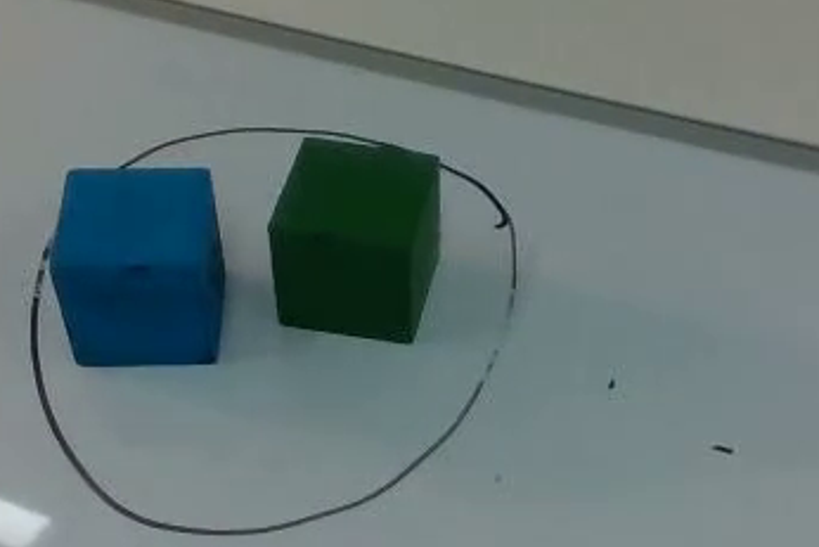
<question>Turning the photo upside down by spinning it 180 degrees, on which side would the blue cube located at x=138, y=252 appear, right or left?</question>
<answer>Right</answer>
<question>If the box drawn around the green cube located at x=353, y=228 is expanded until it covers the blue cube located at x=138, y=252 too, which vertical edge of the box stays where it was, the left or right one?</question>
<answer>Right</answer>
